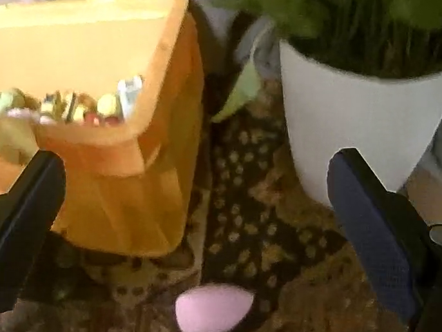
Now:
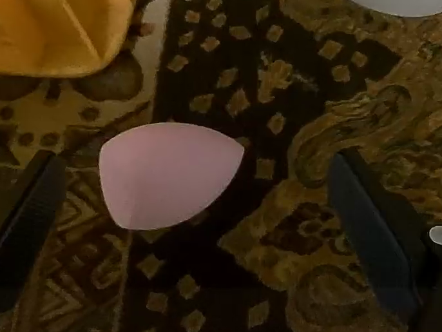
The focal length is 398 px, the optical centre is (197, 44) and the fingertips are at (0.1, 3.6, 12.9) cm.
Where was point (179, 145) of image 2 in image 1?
[217, 294]
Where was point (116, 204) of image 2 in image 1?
[183, 326]
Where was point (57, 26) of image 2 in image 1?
[145, 227]
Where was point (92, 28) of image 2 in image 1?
[164, 225]
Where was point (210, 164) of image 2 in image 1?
[235, 303]
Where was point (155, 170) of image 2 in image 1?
[204, 308]
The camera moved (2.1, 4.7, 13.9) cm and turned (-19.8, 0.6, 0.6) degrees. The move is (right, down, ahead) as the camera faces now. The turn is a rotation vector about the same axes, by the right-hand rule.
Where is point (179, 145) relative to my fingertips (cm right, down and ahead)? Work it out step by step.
Match in image 1: (217, 294)
Lens distortion: too large to triangulate
Depth by eye: about 13.1 cm
Right of the camera = (x - centre x) * depth / focal length = (179 - 197) * 13.1 / 398 = -0.6 cm
Down from the camera = (y - centre y) * depth / focal length = (145 - 44) * 13.1 / 398 = 3.3 cm
From the fingertips = (right, down, depth) - fingertips = (-0.6, 3.3, 13.1) - (0.1, 3.6, 12.9) = (-0.7, -0.3, 0.2) cm
Is that point where the fingertips would close? yes
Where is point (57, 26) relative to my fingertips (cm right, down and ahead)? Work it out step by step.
Match in image 1: (145, 227)
Lens distortion: large, but it has little effect on this depth
Corrected for the turn = (145, 227) rotated by (19.8, -0.6, -0.6) degrees = (147, 79)
Disparity in x = 147 - 57 = 90 px
Pixels from centre = 147 - 197 = -50 px
Depth = (focal length * move right - pixels from centre * move ahead) / disparity = (398 * 2.1 - (-50) * 13.9) / 90 = (835.8 - (-695)) / 90 = 1530.8 / 90 = 17.0 cm
Right of the camera: about -6.3 cm
Down from the camera: about -0.8 cm
From the fingertips = (right, down, depth) - fingertips = (-6.3, -0.8, 17.0) - (0.1, 3.6, 12.9) = (-6.4, -4.4, 4.1) cm
Is that point where the fingertips would close? no
